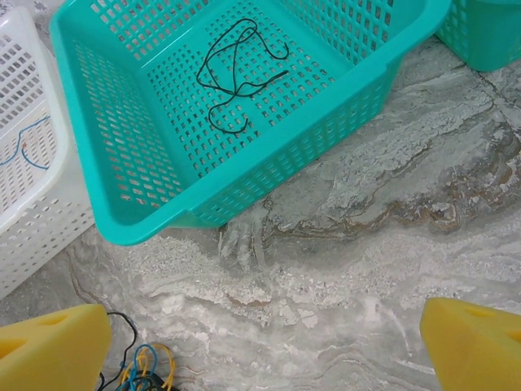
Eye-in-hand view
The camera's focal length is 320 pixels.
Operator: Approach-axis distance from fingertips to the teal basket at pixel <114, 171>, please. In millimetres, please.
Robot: 159 mm
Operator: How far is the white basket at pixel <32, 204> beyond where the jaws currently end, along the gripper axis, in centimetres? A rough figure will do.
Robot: 16 cm
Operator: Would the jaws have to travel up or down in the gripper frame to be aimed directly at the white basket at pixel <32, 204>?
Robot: down
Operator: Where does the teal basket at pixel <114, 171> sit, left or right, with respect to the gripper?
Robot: left
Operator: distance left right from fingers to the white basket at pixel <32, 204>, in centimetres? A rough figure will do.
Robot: 19 cm to the left
